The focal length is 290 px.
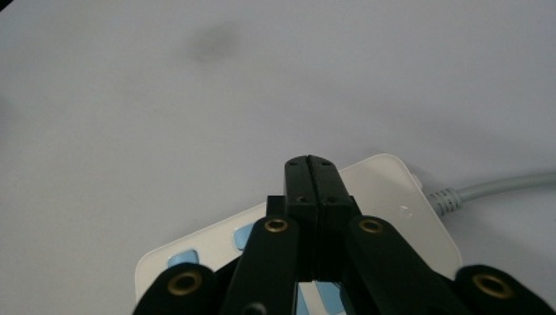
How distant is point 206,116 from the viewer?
238mm

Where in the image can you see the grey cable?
[498,188]

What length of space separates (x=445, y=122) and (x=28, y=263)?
12.85 inches

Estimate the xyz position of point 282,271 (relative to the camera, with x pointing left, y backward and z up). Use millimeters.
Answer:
(-1, -58, -23)

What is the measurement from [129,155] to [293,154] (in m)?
0.145

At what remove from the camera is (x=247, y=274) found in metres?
0.057

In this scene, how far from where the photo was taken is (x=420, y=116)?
0.610 ft

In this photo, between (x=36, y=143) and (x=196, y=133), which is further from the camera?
(x=36, y=143)

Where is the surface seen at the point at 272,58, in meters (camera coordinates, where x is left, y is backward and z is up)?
(0.005, -0.244, 0.085)

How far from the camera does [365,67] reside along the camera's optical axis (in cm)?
21.4

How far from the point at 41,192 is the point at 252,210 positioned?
0.220 meters

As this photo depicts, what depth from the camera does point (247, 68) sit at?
0.811ft

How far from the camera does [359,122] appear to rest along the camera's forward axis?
196 millimetres

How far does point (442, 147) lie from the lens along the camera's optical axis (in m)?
0.173

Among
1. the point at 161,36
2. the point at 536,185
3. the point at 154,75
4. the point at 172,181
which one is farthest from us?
the point at 161,36

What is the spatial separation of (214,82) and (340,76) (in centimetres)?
10.9

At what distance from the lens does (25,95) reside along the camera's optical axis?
329 mm

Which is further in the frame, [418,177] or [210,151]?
[210,151]
